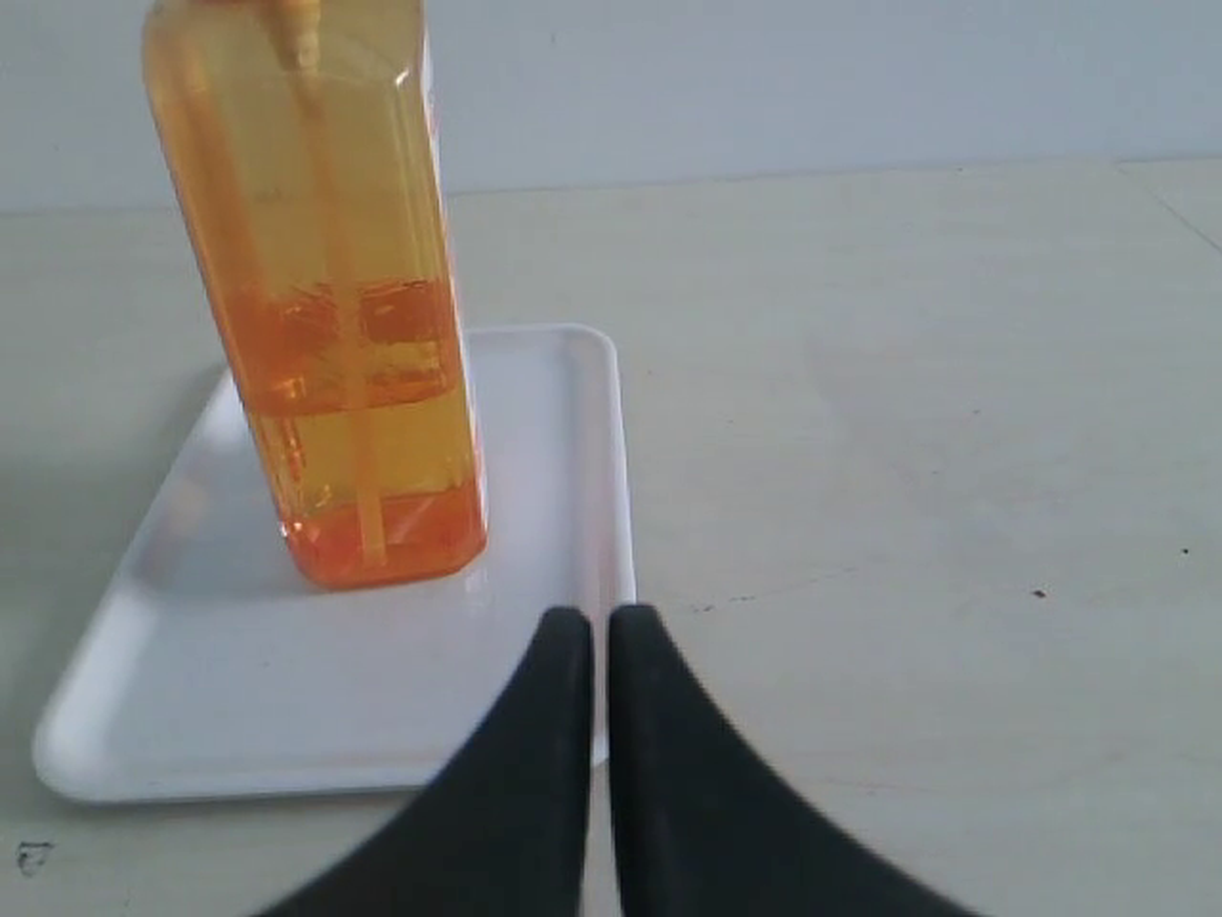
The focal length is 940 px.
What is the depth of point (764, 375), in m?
0.47
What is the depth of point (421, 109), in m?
0.27
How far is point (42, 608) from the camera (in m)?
0.36
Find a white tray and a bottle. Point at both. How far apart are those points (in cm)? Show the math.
White tray: at (222, 677), depth ≈ 33.3 cm
Bottle: at (291, 104), depth ≈ 25.6 cm
Gap across the image ≈ 18.2 cm
Depth gap = 33.3 − 25.6 = 7.7 cm
Distance = √(gap across the image² + depth gap²) = √(18.2² + 7.7²) = 19.8 cm
